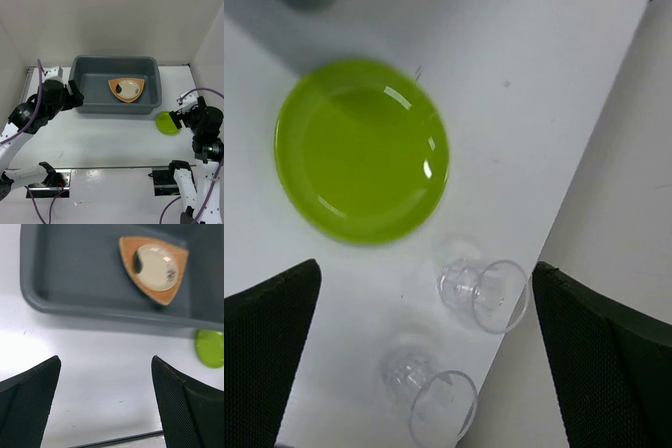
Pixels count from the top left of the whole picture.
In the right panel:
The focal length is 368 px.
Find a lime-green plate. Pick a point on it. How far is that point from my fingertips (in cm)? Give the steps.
Where the fingertips would meet: pixel (424, 268), depth ~ 14.9 cm
Lime-green plate: pixel (361, 150), depth ~ 29.7 cm
Ahead = object depth - fingertip depth = 29.7 - 14.9 = 14.8 cm
Right of the fingertips ~ -5.7 cm
Down from the fingertips ~ -7.7 cm
Distance = sqrt(ahead**2 + right**2 + down**2) = sqrt(14.8**2 + (-5.7)**2 + (-7.7)**2) = 17.6 cm
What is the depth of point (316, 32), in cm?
27.7
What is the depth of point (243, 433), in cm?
9.2
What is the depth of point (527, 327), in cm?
40.4
